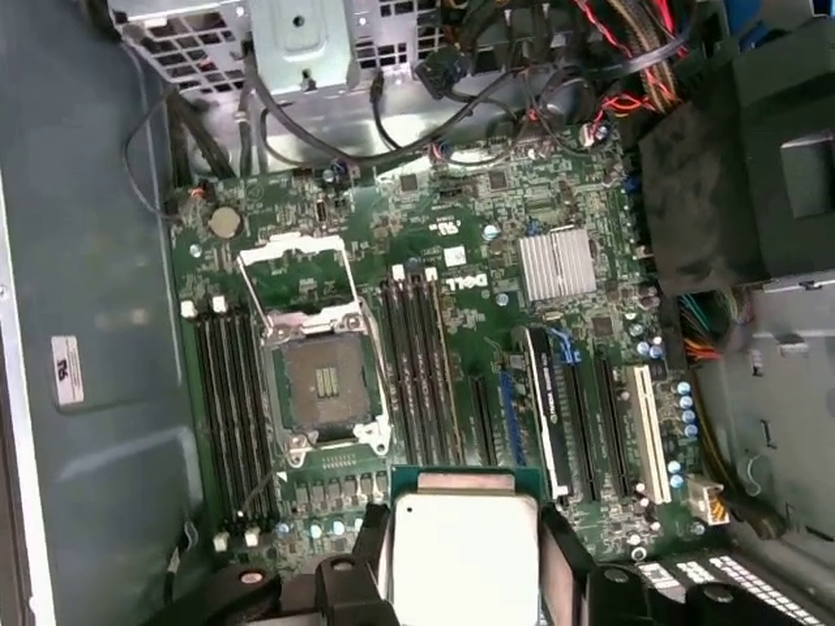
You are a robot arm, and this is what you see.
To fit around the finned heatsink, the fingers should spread five centimetres.
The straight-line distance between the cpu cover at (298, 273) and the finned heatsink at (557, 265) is seventeen centimetres.
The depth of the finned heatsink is thirty-three centimetres.
